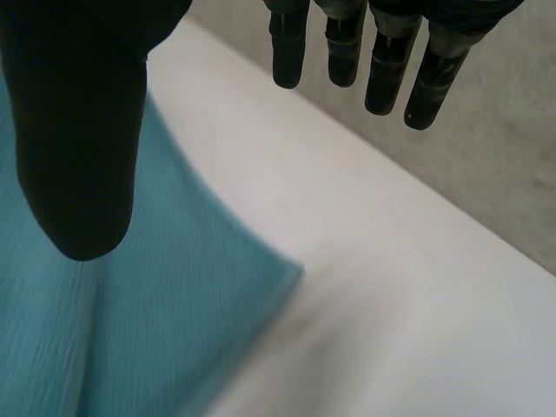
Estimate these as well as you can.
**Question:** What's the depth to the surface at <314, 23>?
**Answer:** 71 cm

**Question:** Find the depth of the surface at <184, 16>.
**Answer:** 94 cm

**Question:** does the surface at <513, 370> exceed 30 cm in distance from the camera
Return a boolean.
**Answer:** true

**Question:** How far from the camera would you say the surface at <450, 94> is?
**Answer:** 59 cm

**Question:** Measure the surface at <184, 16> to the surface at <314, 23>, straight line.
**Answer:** 42 cm

